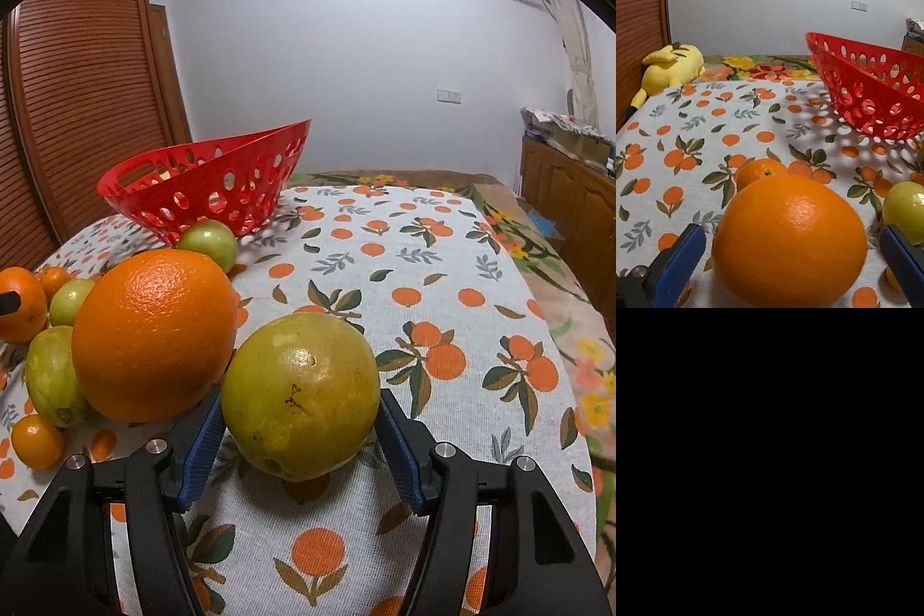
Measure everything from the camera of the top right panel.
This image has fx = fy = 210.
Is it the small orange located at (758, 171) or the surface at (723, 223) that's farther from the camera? The small orange located at (758, 171) is the farther one.
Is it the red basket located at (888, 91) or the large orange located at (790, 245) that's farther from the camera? The red basket is the farther one.
